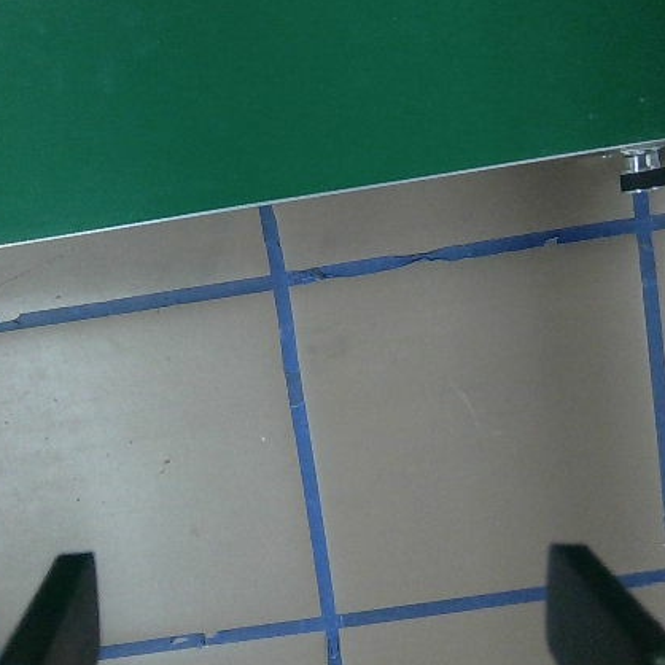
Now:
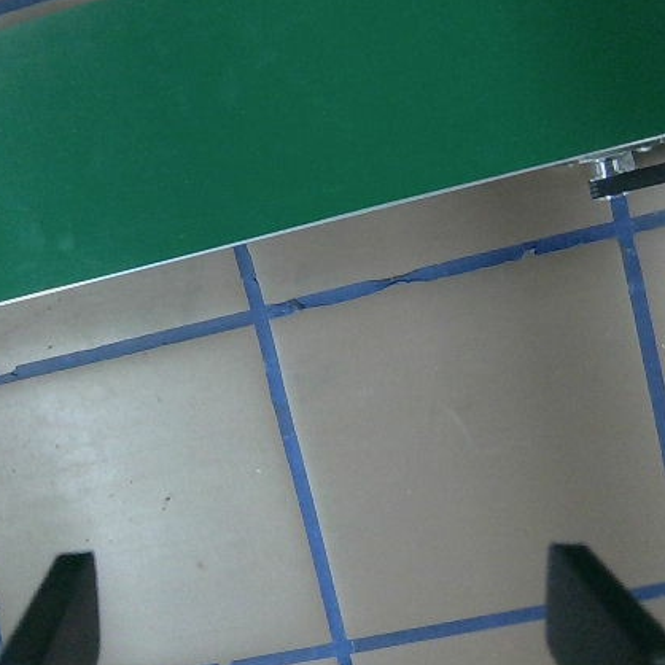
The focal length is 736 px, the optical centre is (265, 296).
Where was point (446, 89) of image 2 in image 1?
[501, 66]
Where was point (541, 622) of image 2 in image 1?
[532, 610]
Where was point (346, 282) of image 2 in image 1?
[369, 255]
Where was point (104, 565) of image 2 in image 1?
[95, 528]
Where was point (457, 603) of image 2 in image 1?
[449, 583]
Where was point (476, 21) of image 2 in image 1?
[537, 2]
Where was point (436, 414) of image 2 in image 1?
[446, 393]
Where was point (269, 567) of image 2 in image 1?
[265, 537]
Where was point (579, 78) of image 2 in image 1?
[630, 69]
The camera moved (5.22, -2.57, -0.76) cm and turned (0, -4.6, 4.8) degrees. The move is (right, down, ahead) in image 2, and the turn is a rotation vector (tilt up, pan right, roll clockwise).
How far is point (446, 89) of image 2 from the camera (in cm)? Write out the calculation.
Same point in image 1: (501, 66)
Lens distortion: small
With the camera's turn undone = (501, 66) rotated by (0, 4.6, -4.8) degrees = (547, 37)
Parallax in x = 547 − 446 = 101 px
Pixels from centre = 547 − 265 = 282 px
Depth = (focal length × move right − pixels from centre × move ahead) ÷ parallax = (736 × 5.22 − 282 × (-0.76)) ÷ 101 = (3841.92 − (-214.32)) ÷ 101 = 4056.24 ÷ 101 = 40.2 cm
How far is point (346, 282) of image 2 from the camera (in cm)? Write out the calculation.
Same point in image 1: (369, 255)
Lens distortion: small
With the camera's turn undone = (369, 255) rotated by (0, 4.6, -4.8) degrees = (426, 243)
Parallax in x = 426 − 346 = 80 px
Pixels from centre = 426 − 265 = 161 px
Depth = (focal length × move right − pixels from centre × move ahead) ÷ parallax = (736 × 5.22 − 161 × (-0.76)) ÷ 80 = (3841.92 − (-122.36)) ÷ 80 = 3964.28 ÷ 80 = 49.6 cm
